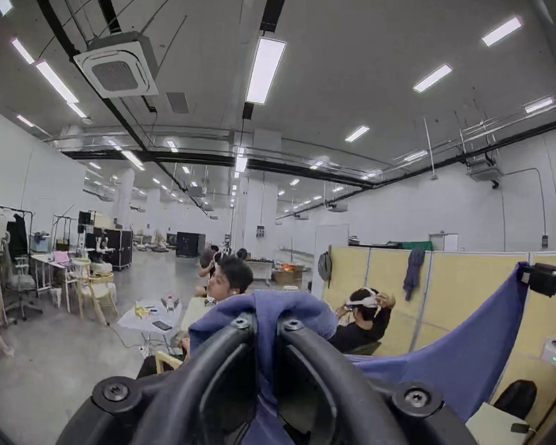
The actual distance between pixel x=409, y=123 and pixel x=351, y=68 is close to 9.9 ft.
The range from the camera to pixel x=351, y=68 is 12.1 ft.
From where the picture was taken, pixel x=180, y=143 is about 20.0 ft away.
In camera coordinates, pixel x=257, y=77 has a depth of 6.9 ft.
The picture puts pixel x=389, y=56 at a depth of 10.0 ft.
